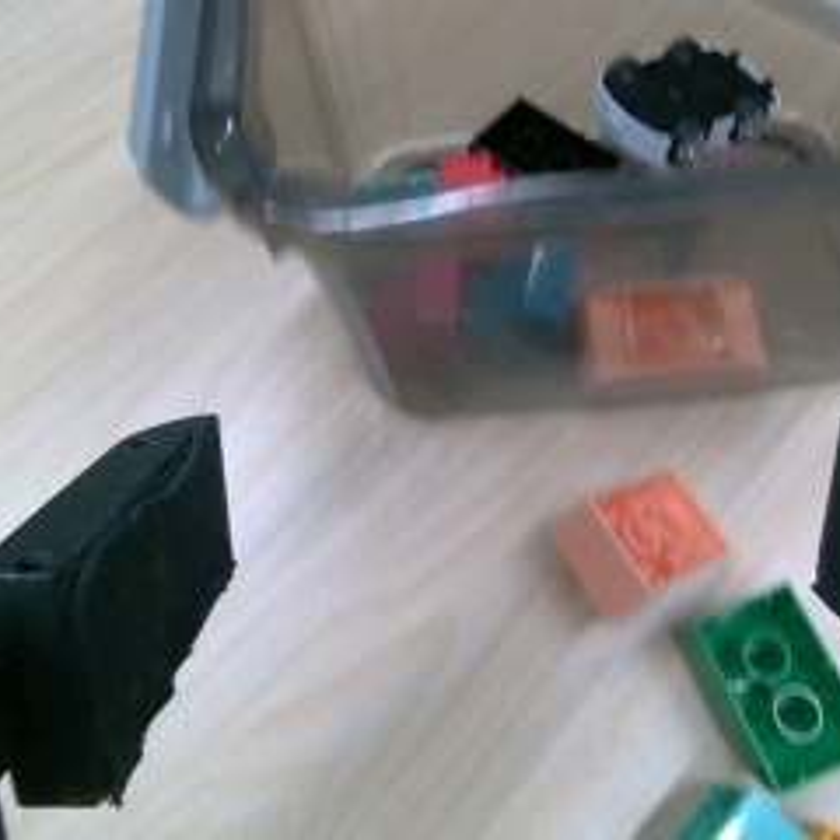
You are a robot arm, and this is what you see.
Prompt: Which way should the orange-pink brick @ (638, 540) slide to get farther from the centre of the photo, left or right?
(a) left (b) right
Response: (b)

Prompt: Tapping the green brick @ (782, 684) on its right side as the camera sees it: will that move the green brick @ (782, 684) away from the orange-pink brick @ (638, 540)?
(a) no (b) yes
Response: (a)

